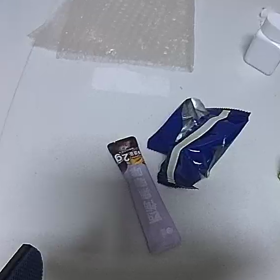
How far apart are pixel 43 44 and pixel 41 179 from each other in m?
0.175

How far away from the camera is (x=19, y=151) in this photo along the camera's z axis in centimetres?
26.5

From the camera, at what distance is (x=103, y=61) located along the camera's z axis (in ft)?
1.081

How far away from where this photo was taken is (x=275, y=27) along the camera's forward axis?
29.4cm

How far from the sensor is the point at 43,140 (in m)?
0.273

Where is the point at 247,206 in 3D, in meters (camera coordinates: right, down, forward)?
(0.095, 0.058, 0.255)

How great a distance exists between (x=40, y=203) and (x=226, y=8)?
368mm

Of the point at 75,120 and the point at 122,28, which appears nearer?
the point at 75,120

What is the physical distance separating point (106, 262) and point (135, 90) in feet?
0.564

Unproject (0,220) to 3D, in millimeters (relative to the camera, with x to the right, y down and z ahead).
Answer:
(-118, 65, 230)

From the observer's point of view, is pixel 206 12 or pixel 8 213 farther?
pixel 206 12

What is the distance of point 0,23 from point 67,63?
137 millimetres

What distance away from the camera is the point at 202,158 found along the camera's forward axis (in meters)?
0.240

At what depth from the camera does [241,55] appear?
1.173 ft

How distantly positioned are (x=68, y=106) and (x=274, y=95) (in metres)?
0.229

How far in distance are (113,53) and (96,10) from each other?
92mm

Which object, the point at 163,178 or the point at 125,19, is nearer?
the point at 163,178

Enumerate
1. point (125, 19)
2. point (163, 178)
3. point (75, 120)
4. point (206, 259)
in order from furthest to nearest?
point (125, 19) → point (75, 120) → point (163, 178) → point (206, 259)

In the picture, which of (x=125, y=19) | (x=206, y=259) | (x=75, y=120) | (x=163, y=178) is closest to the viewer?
(x=206, y=259)

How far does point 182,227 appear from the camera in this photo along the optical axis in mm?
241

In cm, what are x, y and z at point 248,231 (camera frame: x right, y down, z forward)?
(9.3, 7.8, 24.2)

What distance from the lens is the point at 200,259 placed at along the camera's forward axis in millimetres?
227

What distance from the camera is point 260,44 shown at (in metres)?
0.319
